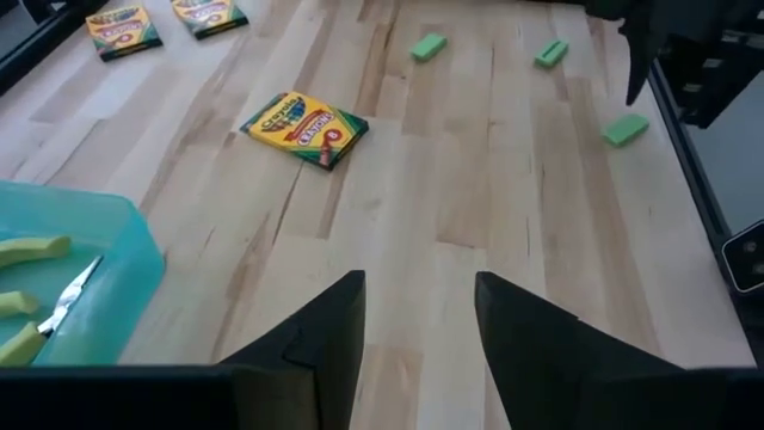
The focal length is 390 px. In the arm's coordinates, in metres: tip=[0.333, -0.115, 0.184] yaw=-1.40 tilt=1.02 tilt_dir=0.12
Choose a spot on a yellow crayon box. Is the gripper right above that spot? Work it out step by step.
Yellow crayon box: at (299, 124)
Going straight down, the gripper lands at: (379, 418)
Gap right in the picture ≈ -0.084 m
Gap up in the picture ≈ 0.261 m
Picture right, in the arm's axes = (cos(yaw), sin(yaw)) = (cos(-1.40), sin(-1.40)) = (0.170, -0.985)
Picture up, in the arm's axes = (-sin(yaw), cos(yaw)) = (0.985, 0.170)
Move = gap right × picture right + gap up × picture up = -0.084 × (0.170, -0.985) + 0.261 × (0.985, 0.170) = (0.243, 0.127) m
Target = tip + move = (0.333, -0.115) + (0.243, 0.127) = (0.576, 0.012) m
Distance to move = √(0.243² + 0.127²) = 0.274 m
Lined up (within 0.02 m)? 0.274 ≥ 0.02, so no
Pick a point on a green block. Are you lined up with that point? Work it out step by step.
Green block: at (427, 47)
Going straight down, the gripper lands at: (379, 418)
Gap right in the picture ≈ 0.054 m
Gap up in the picture ≈ 0.400 m
Picture right, in the arm's axes = (cos(yaw), sin(yaw)) = (cos(-1.40), sin(-1.40)) = (0.170, -0.985)
Picture up, in the arm's axes = (-sin(yaw), cos(yaw)) = (0.985, 0.170)
Move = gap right × picture right + gap up × picture up = 0.054 × (0.170, -0.985) + 0.400 × (0.985, 0.170) = (0.403, 0.015) m
Target = tip + move = (0.333, -0.115) + (0.403, 0.015) = (0.736, -0.100) m
Distance to move = √(0.403² + 0.015²) = 0.403 m
Lined up (within 0.02 m)? 0.403 ≥ 0.02, so no
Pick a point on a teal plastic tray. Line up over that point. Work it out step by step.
Teal plastic tray: at (43, 210)
Going straight down, the gripper lands at: (379, 418)
Gap right in the picture ≈ -0.257 m
Gap up in the picture ≈ 0.132 m
Picture right, in the arm's axes = (cos(yaw), sin(yaw)) = (cos(-1.40), sin(-1.40)) = (0.170, -0.985)
Picture up, in the arm's axes = (-sin(yaw), cos(yaw)) = (0.985, 0.170)
Move = gap right × picture right + gap up × picture up = -0.257 × (0.170, -0.985) + 0.132 × (0.985, 0.170) = (0.086, 0.276) m
Target = tip + move = (0.333, -0.115) + (0.086, 0.276) = (0.419, 0.161) m
Distance to move = √(0.086² + 0.276²) = 0.289 m
Already lined up (within 0.02 m)? 0.289 ≥ 0.02, so no
